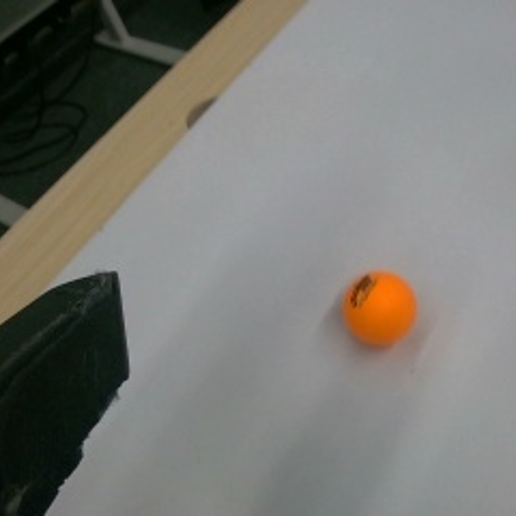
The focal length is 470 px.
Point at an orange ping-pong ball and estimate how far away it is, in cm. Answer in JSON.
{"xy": [379, 299], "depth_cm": 24.6}
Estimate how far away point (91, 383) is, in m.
0.073
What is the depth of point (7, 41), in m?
1.811
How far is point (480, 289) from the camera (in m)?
0.285
